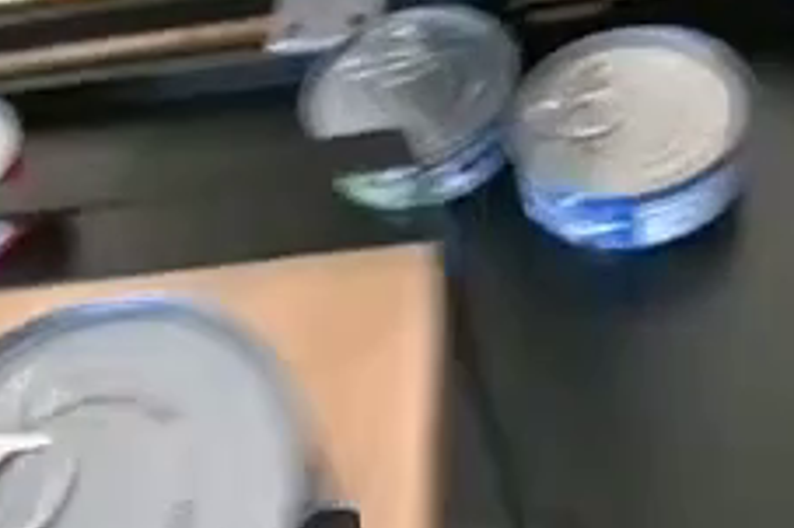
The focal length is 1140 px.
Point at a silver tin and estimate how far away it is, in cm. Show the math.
Position in the image: (421, 78)
Opposite edges: (302, 108), (505, 108)
Apparent span = 505 - 302 = 203 px
Actual span: about 8.5 cm
Distance from the camera = focal length * actual span / apparent span = 1140 * 8.5 / 203 = 47.7 cm
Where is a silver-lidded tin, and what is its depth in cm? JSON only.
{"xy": [96, 491], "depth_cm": 20.9}
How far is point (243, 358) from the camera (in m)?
0.215
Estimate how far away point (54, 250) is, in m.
0.497
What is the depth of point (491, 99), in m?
0.445
